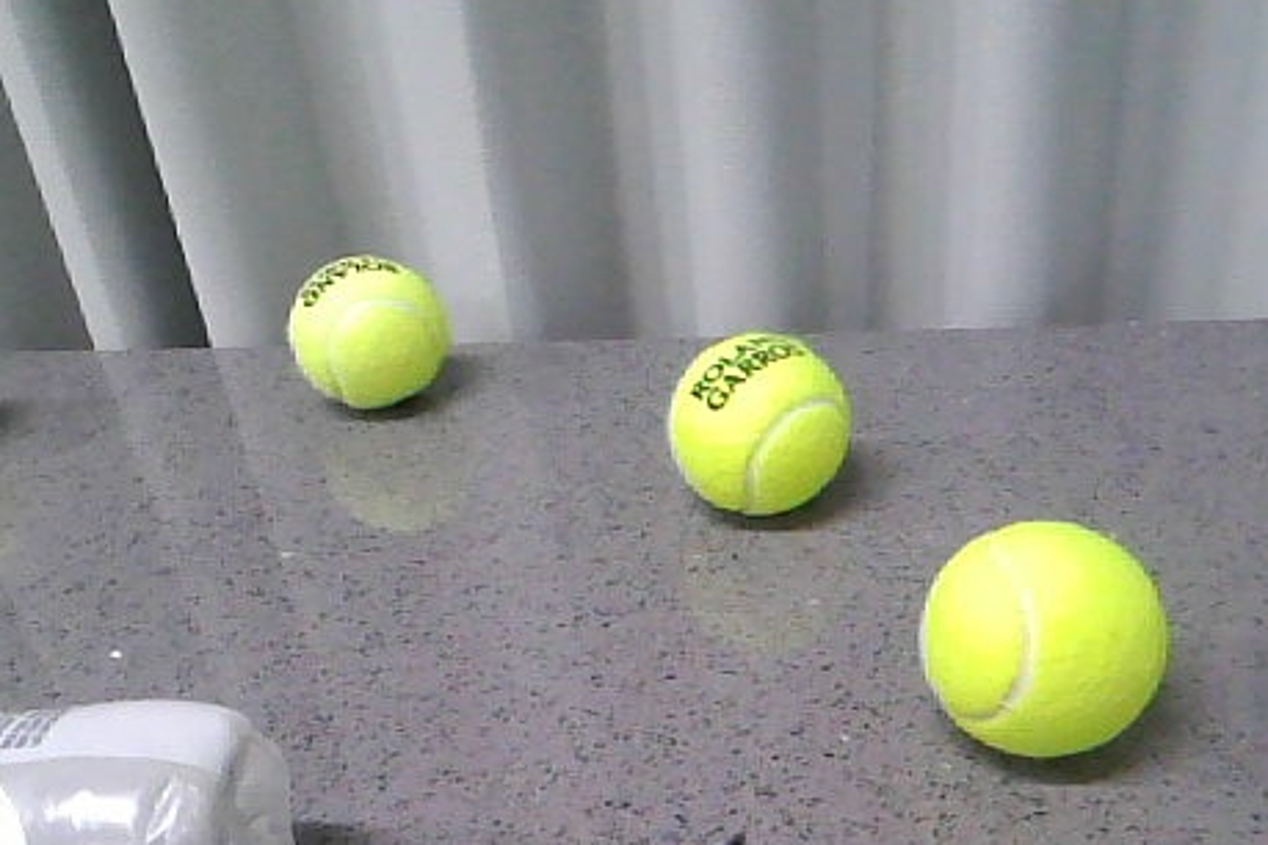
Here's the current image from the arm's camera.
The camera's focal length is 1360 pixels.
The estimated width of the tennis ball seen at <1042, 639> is 7cm.
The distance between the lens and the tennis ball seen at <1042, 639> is 36cm.
